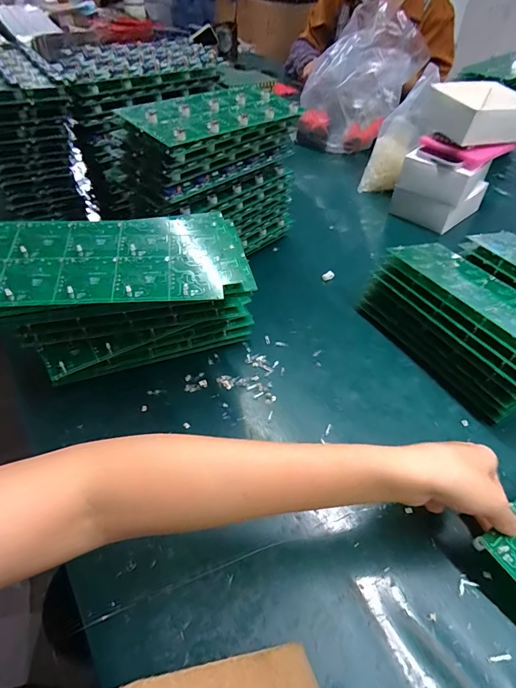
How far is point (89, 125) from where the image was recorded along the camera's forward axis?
0.555 meters

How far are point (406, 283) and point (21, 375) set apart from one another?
1778 mm

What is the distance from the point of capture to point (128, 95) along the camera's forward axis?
0.548m

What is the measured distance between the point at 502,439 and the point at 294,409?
0.217m

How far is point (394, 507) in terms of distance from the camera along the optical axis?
0.365 m

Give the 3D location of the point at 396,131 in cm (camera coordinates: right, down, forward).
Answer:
(26.4, -40.3, 75.7)

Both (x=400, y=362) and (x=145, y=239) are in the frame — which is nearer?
(x=145, y=239)

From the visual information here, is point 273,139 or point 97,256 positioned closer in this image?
point 97,256

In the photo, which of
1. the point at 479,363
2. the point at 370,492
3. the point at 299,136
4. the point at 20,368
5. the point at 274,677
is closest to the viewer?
the point at 274,677

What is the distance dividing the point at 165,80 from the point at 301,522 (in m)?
0.596

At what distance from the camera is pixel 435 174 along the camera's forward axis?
662 mm

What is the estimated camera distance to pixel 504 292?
1.530 feet

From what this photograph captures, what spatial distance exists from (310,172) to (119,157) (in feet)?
2.183

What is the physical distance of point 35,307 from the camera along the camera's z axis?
321mm

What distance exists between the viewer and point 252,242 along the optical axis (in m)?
0.627

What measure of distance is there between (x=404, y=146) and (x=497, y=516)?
68.8 cm

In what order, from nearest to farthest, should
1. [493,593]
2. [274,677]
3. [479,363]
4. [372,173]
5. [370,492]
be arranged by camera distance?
[274,677], [370,492], [493,593], [479,363], [372,173]

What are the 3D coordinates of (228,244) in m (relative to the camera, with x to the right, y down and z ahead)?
(-0.029, -0.099, 0.396)

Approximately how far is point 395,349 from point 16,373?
5.745 ft

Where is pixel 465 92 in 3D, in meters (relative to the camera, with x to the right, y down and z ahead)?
(0.363, -0.438, 0.695)

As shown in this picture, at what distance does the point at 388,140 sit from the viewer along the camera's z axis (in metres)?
0.773

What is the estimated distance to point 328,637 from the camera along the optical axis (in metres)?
0.290

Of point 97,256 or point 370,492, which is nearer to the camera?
point 370,492
